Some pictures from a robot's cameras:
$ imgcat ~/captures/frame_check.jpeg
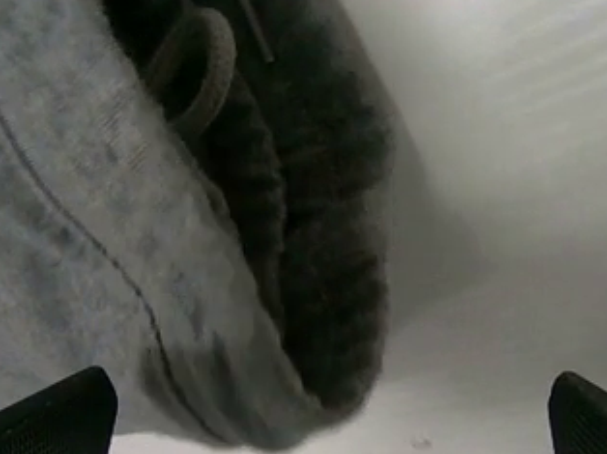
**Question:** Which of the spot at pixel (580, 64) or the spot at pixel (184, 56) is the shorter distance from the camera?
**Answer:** Pretty sure it's the spot at pixel (580, 64).

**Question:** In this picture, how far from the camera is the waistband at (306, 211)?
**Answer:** 17.3 cm, roughly.

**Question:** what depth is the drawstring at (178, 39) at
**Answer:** It's about 16.2 cm away.

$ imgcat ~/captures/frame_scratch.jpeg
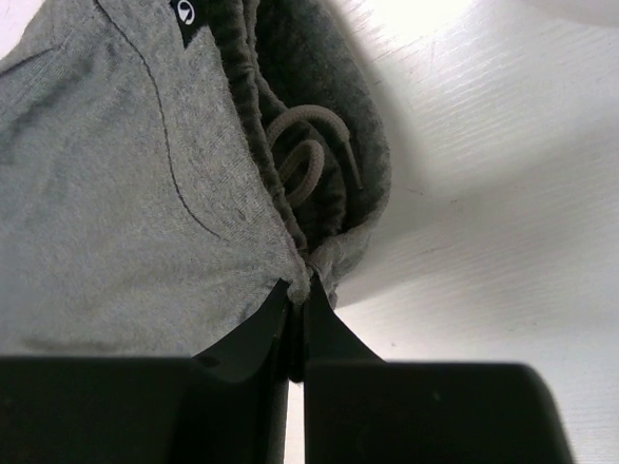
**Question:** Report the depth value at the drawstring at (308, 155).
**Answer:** The camera is 16.5 cm from the drawstring at (308, 155).

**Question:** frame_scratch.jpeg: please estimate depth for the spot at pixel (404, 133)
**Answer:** Its depth is about 18.4 cm.

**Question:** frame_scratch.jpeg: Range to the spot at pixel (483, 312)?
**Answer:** Close to 21.1 cm.

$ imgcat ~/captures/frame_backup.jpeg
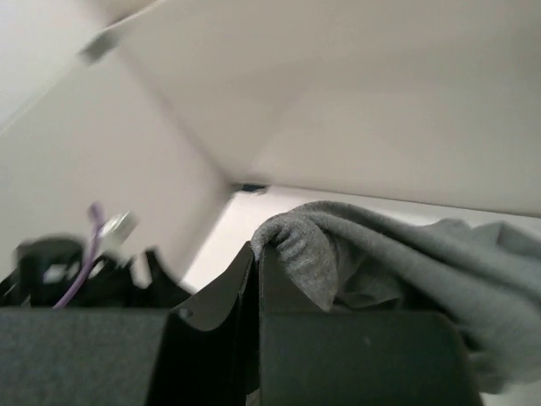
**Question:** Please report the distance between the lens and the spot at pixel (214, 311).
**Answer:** The spot at pixel (214, 311) sits about 7.3 cm away.

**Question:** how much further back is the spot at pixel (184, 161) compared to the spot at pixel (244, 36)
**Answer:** The spot at pixel (184, 161) is farther by 43.0 cm.

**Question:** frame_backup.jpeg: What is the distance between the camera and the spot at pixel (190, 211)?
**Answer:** 105.2 cm or so.

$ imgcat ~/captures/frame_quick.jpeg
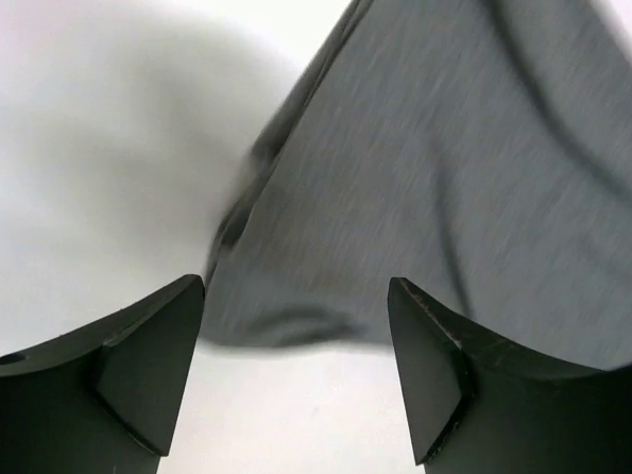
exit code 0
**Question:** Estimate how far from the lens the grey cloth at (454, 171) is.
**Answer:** Maybe 24.3 cm.

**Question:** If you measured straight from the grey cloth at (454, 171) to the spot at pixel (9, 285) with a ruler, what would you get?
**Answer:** Straight line: 27.0 cm.

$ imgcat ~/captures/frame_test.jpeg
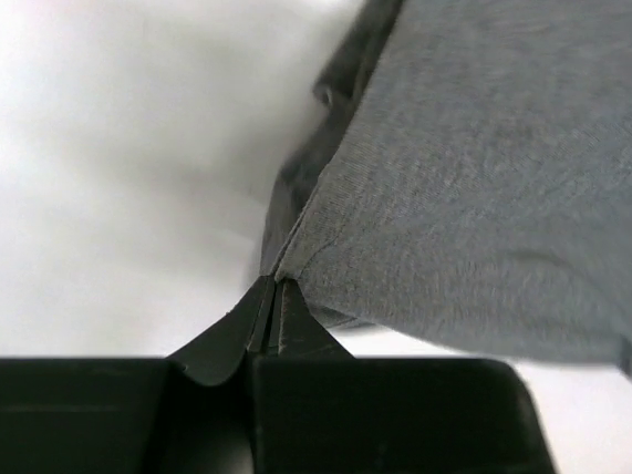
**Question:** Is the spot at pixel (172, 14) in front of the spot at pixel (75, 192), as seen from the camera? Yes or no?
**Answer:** yes

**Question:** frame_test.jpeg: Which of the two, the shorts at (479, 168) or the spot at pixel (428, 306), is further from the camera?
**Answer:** the spot at pixel (428, 306)

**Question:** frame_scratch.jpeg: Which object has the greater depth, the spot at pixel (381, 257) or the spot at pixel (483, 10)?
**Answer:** The more distant is the spot at pixel (381, 257).

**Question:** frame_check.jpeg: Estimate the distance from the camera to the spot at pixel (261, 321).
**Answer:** Around 16.4 cm.

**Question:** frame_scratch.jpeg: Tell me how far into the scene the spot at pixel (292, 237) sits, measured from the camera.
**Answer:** I'd estimate 15.3 cm.

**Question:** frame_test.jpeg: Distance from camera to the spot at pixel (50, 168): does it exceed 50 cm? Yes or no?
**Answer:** no

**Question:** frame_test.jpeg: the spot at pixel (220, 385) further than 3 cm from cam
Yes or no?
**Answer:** yes

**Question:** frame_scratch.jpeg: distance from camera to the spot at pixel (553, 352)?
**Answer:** The depth is 20.7 cm.

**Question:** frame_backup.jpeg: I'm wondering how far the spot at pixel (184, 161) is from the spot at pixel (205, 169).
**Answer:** The distance is about 8.2 cm.

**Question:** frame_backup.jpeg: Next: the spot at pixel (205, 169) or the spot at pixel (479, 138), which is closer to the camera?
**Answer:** Closer: the spot at pixel (479, 138)

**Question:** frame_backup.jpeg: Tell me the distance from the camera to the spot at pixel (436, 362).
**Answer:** Maybe 3.0 cm.

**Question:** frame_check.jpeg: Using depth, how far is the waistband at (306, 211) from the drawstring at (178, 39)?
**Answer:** It comes to 4.5 cm.

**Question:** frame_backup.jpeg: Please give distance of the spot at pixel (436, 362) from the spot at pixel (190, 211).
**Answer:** It's about 105.5 cm.

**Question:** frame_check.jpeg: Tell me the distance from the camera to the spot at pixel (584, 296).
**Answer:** Close to 15.1 cm.

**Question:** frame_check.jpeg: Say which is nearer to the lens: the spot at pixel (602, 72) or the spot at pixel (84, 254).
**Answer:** It looks like the spot at pixel (602, 72) is nearer.

